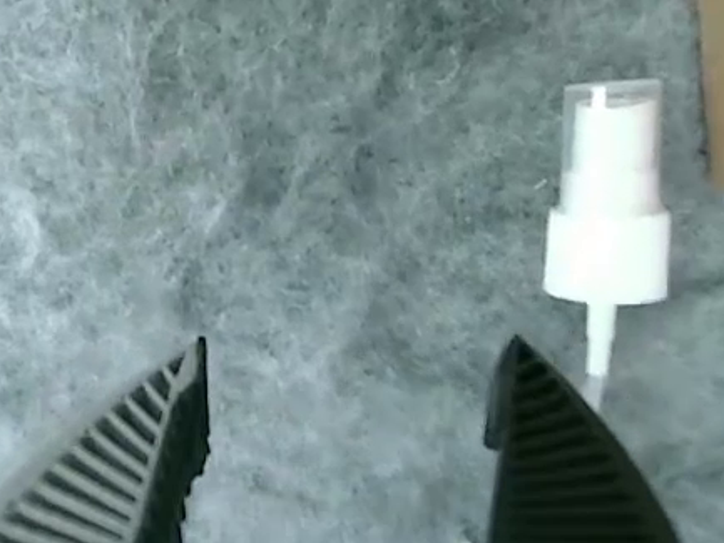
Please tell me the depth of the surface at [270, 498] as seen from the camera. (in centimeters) ~17.5 centimeters.
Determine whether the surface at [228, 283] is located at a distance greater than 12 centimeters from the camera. Yes.
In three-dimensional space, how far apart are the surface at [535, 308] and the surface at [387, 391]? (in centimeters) ~3.8 centimeters.
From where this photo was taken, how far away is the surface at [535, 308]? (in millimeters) ~171 millimeters.
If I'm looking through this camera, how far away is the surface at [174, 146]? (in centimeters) ~15.8 centimeters.
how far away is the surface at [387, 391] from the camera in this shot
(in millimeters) ~172 millimeters.
